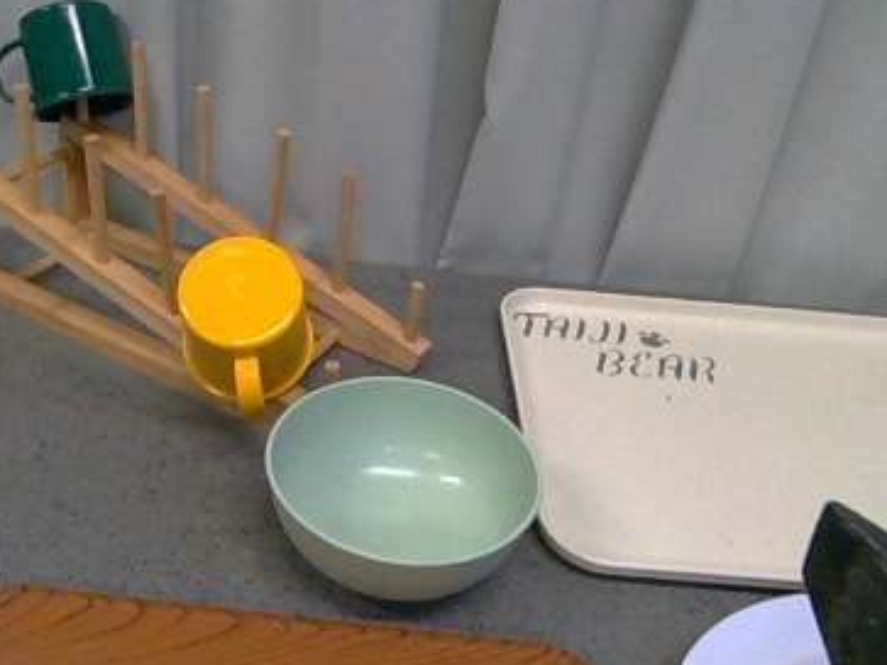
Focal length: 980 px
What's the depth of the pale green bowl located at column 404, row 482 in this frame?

53.7 centimetres

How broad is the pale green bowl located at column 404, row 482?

13.2 centimetres

